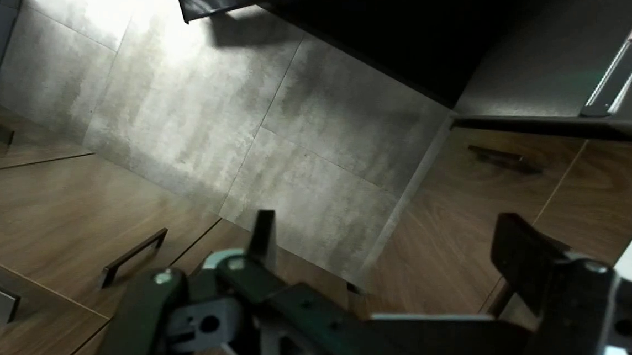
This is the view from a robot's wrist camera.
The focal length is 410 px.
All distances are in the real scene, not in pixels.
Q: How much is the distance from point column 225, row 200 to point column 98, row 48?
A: Best guess: 0.564 meters.
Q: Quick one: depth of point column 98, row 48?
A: Estimated at 1.155 meters.
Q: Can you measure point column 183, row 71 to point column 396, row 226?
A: Straight line: 0.739 meters.
